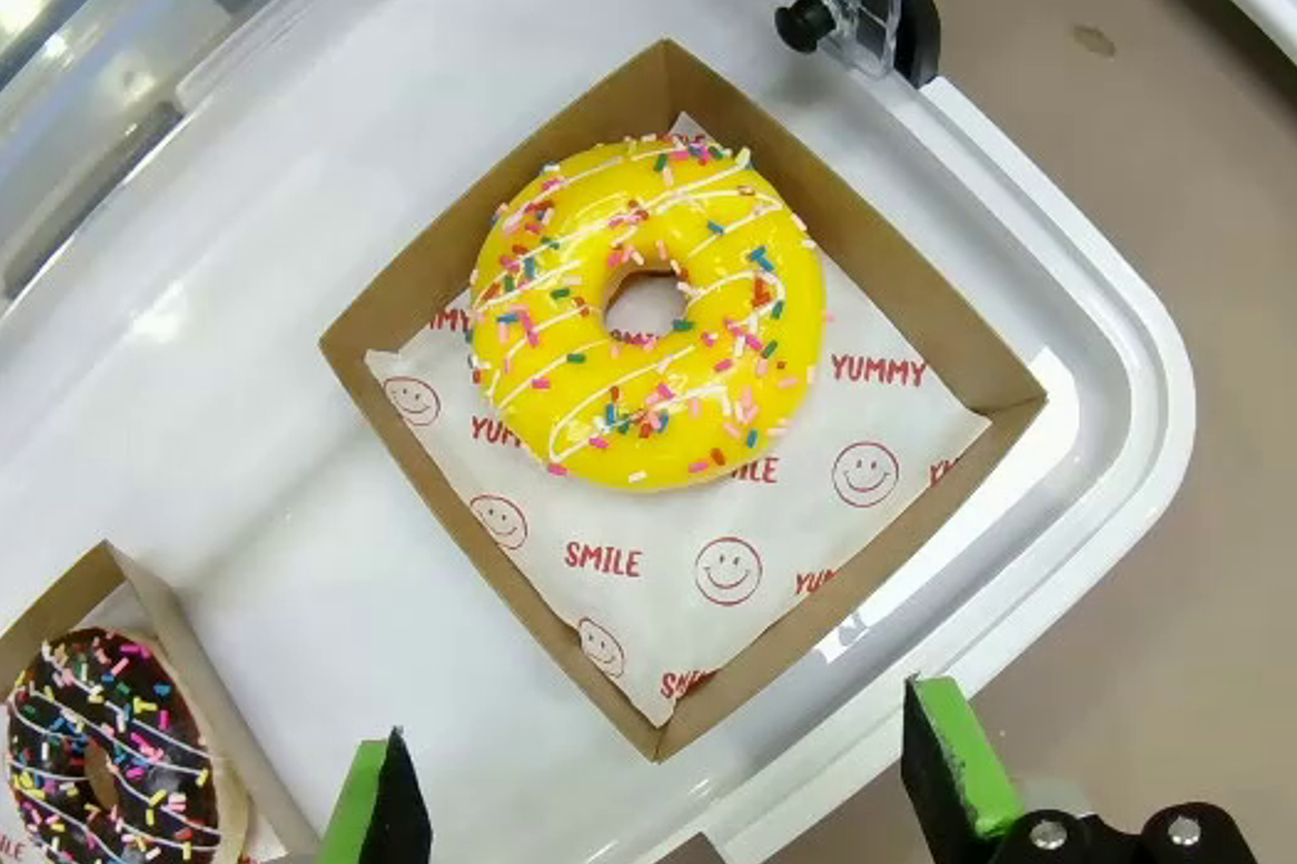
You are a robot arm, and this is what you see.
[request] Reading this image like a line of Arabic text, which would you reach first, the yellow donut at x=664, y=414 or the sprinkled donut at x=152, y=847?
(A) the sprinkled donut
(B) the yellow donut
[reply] B
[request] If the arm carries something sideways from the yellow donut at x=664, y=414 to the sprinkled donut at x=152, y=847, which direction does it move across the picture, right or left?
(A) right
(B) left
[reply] B
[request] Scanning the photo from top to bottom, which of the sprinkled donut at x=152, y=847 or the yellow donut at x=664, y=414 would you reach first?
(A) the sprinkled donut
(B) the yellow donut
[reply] B
